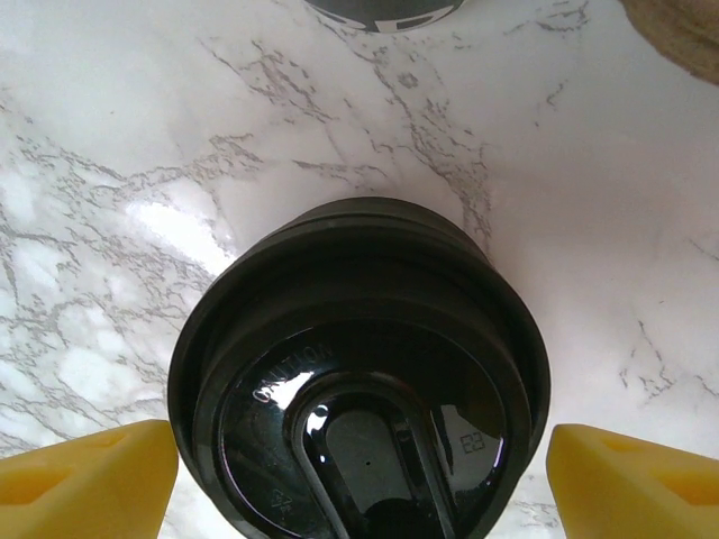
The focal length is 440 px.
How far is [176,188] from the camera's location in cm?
14.4

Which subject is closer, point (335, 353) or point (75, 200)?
point (335, 353)

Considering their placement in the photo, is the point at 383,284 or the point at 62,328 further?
the point at 62,328

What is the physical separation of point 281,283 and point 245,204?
0.057 meters

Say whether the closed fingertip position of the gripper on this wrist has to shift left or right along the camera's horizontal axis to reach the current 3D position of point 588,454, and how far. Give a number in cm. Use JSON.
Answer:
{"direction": "right", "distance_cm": 4.0}

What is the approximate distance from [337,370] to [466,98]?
89 mm

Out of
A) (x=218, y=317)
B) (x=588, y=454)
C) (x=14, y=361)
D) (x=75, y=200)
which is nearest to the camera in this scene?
(x=588, y=454)

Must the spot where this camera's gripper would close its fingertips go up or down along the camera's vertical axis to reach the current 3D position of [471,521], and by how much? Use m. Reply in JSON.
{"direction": "down", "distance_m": 0.018}

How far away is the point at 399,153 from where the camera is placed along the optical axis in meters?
0.134

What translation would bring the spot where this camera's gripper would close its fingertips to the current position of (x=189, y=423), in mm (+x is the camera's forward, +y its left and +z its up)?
(7, 39, 2)

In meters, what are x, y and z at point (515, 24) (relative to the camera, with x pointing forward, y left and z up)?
(0.121, -0.043, 0.069)

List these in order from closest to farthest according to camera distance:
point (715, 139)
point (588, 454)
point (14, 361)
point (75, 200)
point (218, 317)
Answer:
1. point (588, 454)
2. point (218, 317)
3. point (715, 139)
4. point (75, 200)
5. point (14, 361)

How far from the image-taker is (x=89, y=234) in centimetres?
15.2

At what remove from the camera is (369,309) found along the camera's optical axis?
0.082 metres

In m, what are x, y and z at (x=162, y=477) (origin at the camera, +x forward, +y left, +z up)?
(0.090, 0.040, -0.042)

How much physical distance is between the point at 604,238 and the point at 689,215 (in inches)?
0.95

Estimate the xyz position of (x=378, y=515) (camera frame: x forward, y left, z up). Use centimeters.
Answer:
(9.3, -0.4, -5.2)

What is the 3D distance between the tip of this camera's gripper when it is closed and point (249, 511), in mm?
30

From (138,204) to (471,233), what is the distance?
0.109 meters

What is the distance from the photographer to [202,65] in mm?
133

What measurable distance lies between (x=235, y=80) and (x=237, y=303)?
2.91 inches

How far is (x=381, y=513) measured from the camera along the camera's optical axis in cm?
9.3

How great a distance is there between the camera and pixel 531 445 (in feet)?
0.354

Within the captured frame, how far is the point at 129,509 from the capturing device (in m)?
0.077

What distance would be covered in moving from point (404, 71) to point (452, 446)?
0.101 metres

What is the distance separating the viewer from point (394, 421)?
0.281ft

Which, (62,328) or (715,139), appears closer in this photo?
(715,139)
